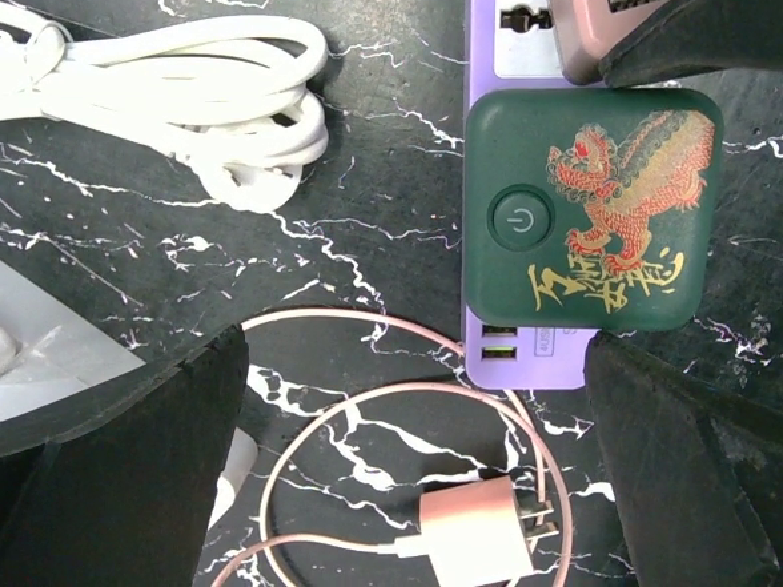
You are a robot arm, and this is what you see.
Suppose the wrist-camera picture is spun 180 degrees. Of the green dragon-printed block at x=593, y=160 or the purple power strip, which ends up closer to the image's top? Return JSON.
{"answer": "the green dragon-printed block"}

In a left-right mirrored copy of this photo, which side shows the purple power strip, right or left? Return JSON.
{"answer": "left"}

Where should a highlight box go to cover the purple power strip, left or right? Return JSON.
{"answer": "right"}

